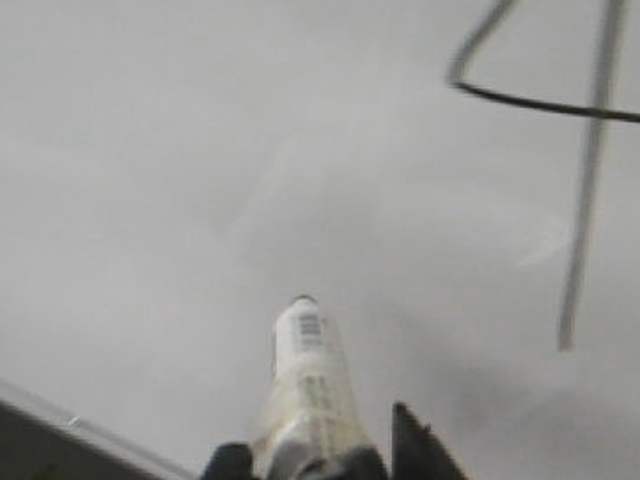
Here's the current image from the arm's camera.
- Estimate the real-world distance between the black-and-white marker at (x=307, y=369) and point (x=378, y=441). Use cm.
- 23.0 cm
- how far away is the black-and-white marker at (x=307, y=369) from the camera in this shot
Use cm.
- 13.8 cm
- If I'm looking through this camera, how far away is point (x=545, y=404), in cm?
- 29.9 cm
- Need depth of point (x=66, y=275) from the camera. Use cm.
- 40.3 cm
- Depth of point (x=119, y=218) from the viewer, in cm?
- 36.0 cm
